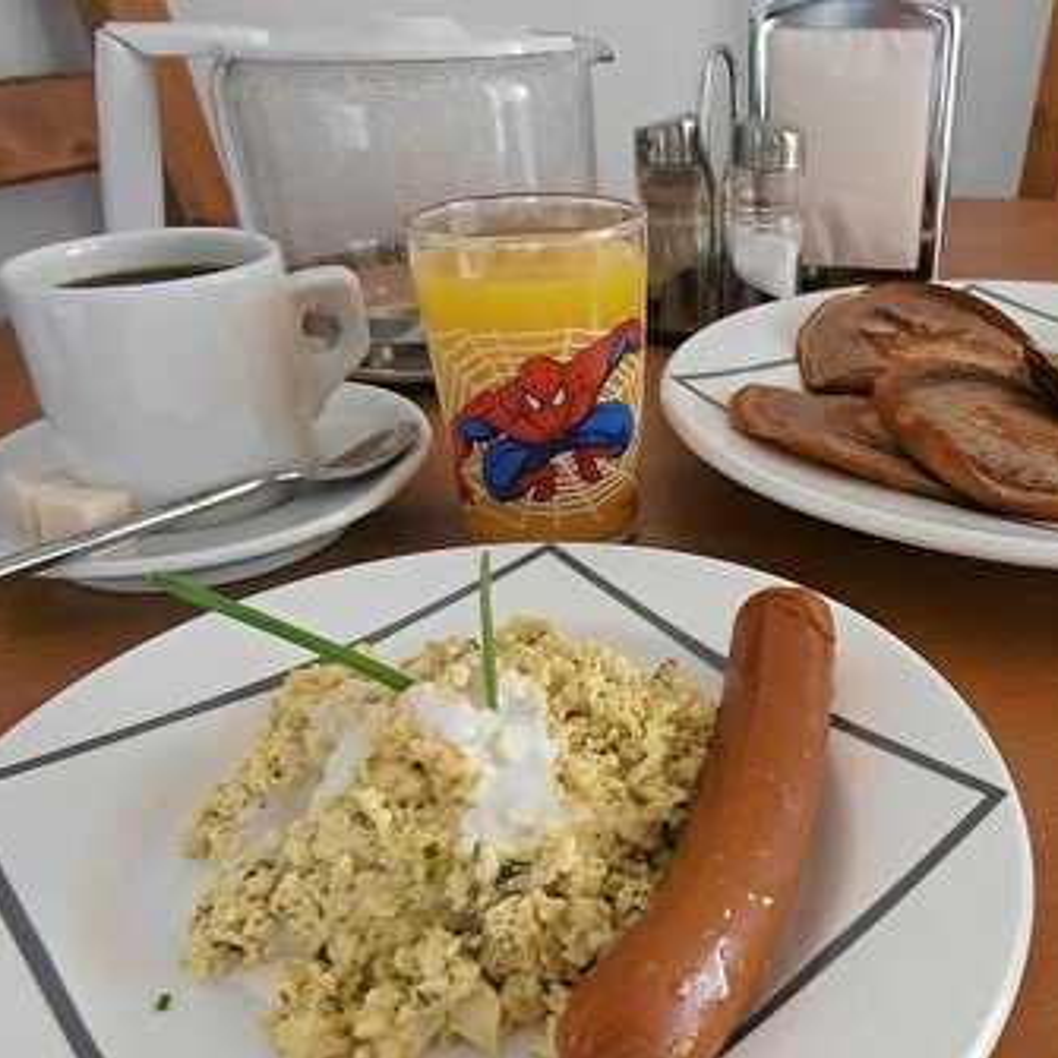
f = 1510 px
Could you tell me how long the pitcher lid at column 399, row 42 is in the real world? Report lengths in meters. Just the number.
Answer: 0.148
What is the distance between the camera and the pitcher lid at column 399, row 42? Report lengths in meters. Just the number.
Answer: 0.517
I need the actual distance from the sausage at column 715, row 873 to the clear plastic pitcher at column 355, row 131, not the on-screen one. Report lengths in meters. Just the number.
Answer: 0.369
